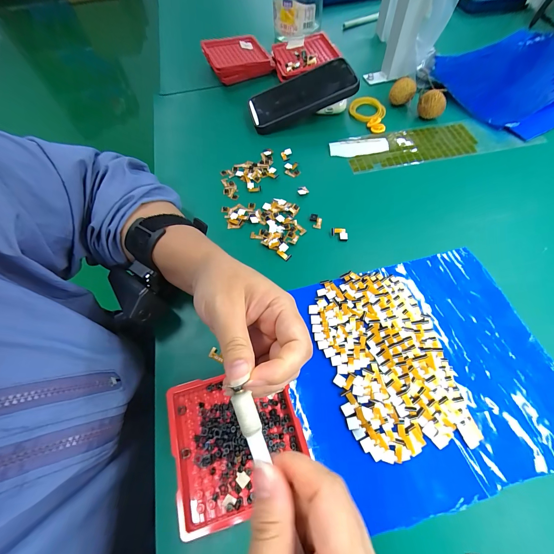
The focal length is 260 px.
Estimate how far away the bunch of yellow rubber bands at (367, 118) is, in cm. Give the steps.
Edge pixels: (348, 109), (385, 109)
Physical size: about 6.0 cm
Size in the image = 385 - 348 = 37 px
Depth = focal length * physical size / size in the image = 260 * 6.0 / 37 = 42.2 cm
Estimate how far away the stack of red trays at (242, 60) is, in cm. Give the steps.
Edge pixels: (211, 68), (267, 52)
Physical size: about 10.2 cm
Size in the image = sqrt((267 - 211)^2 + (68 - 52)^2) = 58 px
Depth = focal length * physical size / size in the image = 260 * 10.2 / 58 = 45.7 cm
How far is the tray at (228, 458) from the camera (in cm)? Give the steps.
Edge pixels: (221, 375), (220, 530)
Physical size: about 12.3 cm
Size in the image = sqrt((221 - 220)^2 + (530 - 375)^2) = 155 px
Depth = focal length * physical size / size in the image = 260 * 12.3 / 155 = 20.6 cm
